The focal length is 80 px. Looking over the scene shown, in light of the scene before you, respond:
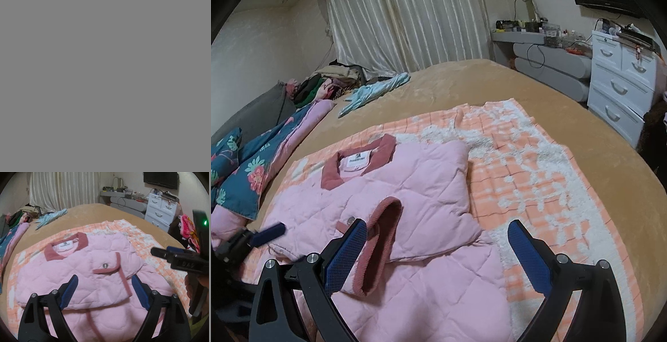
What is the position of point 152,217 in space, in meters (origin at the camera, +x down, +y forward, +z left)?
(-0.670, 1.122, -0.856)

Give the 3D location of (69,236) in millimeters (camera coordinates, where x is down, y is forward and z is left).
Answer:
(-121, 458, 217)

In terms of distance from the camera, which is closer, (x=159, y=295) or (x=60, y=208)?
(x=159, y=295)

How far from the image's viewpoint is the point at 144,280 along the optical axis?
0.750ft

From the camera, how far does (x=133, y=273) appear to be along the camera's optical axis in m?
0.241

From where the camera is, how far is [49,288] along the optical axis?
163 millimetres

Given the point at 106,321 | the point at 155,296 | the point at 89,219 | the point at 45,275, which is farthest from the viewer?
the point at 89,219

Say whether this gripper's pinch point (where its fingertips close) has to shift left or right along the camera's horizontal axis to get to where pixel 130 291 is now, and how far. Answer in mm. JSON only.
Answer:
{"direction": "right", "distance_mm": 61}

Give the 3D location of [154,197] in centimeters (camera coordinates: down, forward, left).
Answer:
(-98.9, 89.8, -85.6)

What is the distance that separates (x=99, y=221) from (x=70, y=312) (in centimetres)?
63.8

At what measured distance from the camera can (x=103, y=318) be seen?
6.15 inches

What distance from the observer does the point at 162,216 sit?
0.941 m

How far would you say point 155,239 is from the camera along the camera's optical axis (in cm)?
43.8

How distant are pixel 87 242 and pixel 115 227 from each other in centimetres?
25.8

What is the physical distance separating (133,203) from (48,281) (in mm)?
1769

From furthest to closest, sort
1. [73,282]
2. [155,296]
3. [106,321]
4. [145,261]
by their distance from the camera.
[145,261] → [106,321] → [73,282] → [155,296]

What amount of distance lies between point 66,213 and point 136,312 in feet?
4.175

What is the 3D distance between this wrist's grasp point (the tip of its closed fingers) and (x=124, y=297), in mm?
84

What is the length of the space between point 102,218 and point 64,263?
0.596 metres

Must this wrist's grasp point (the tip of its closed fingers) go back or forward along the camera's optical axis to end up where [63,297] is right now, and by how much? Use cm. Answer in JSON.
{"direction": "back", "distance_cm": 6.5}

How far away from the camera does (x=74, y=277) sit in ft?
0.342

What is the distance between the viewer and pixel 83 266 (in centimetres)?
21.6

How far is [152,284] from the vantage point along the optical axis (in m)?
0.214

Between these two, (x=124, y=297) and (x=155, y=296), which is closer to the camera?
(x=155, y=296)

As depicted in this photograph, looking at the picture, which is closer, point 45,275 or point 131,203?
point 45,275

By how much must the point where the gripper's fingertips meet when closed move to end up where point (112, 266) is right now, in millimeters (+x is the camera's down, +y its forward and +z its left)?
(-4, 85, -22)

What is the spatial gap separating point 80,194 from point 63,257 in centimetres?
254.6
